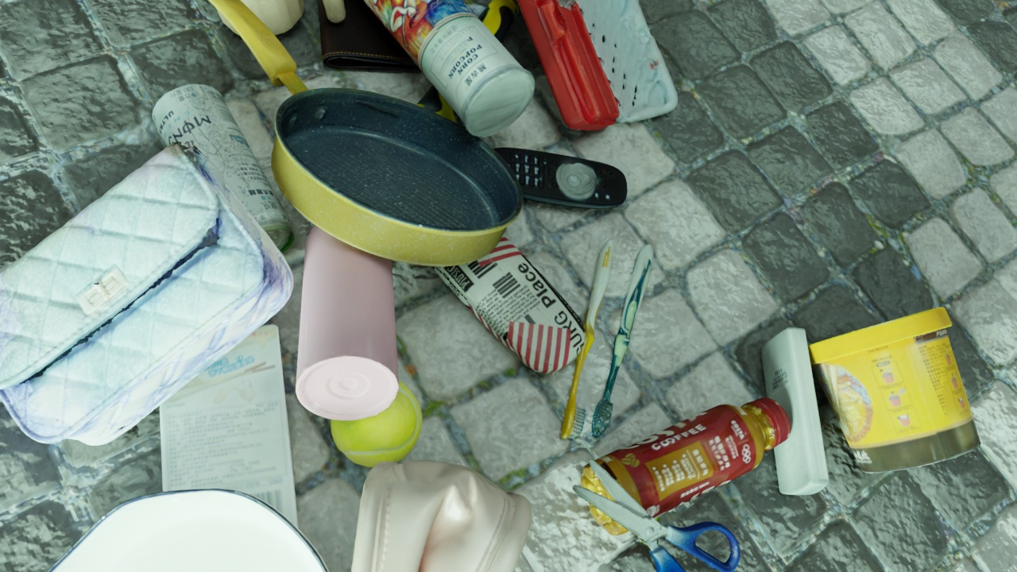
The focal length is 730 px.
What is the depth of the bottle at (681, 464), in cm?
57.6
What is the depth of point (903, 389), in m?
0.557
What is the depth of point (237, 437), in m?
0.505
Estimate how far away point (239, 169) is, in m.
0.552
